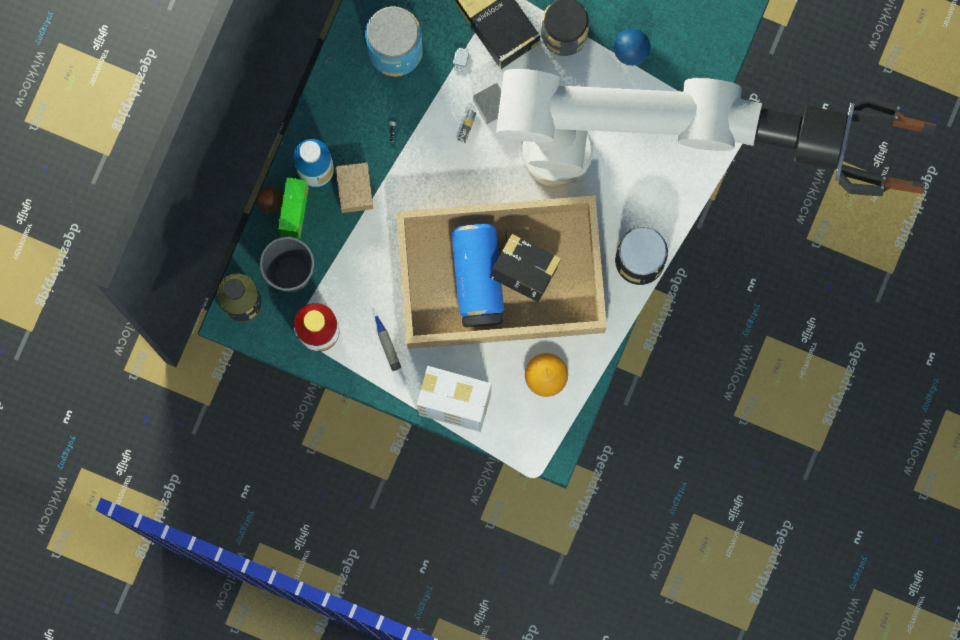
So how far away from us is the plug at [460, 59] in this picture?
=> 17.0 ft.
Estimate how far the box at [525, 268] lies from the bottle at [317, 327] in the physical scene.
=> 1.1 ft.
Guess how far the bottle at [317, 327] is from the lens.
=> 16.4 ft.
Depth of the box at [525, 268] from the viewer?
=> 16.6 ft.
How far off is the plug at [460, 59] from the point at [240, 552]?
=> 3.8 ft.
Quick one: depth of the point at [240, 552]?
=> 19.4 ft.
